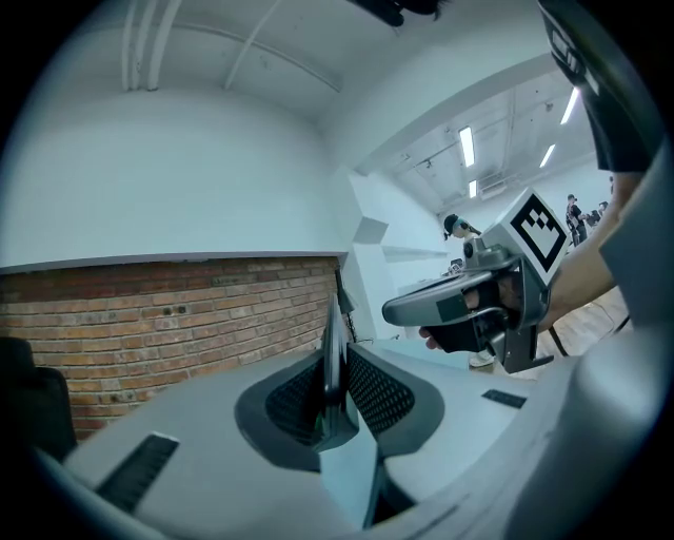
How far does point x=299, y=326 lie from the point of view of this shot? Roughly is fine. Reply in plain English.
Looking through the camera, point x=299, y=326 is about 90 centimetres away.
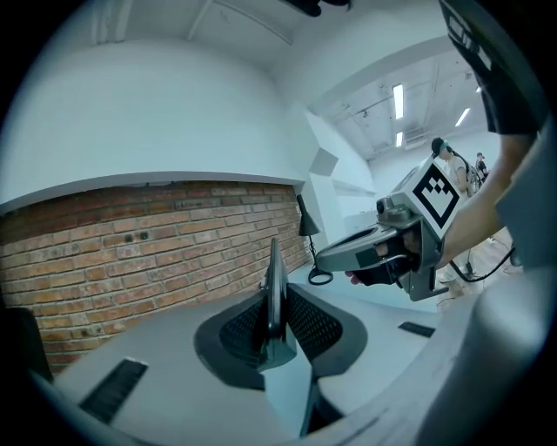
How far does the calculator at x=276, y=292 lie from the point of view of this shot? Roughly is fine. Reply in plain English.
Looking through the camera, the calculator at x=276, y=292 is about 9 centimetres away.
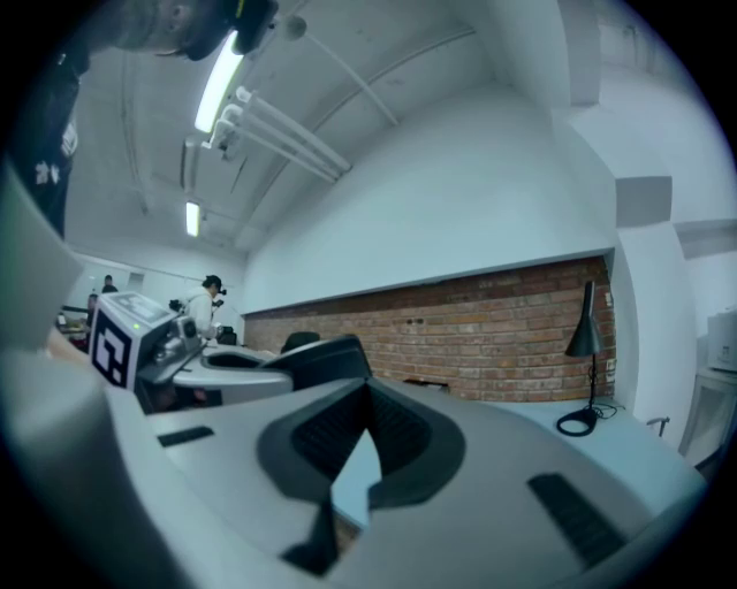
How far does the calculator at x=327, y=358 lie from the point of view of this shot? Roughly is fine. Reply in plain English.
Looking through the camera, the calculator at x=327, y=358 is about 15 centimetres away.
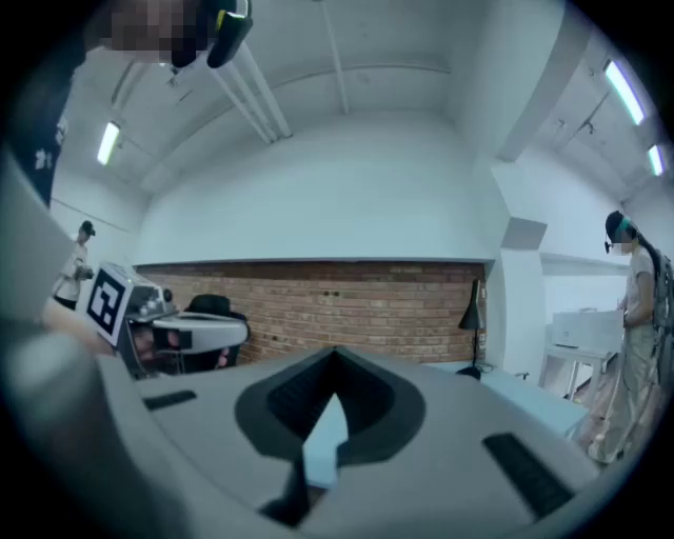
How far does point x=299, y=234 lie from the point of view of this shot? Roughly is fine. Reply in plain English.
Looking through the camera, point x=299, y=234 is about 104 centimetres away.
